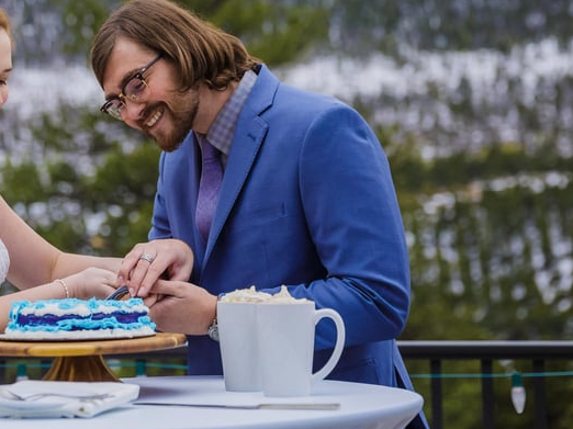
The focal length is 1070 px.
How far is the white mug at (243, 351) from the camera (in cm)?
159.1
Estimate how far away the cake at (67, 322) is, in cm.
162.2
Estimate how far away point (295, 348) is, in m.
1.548
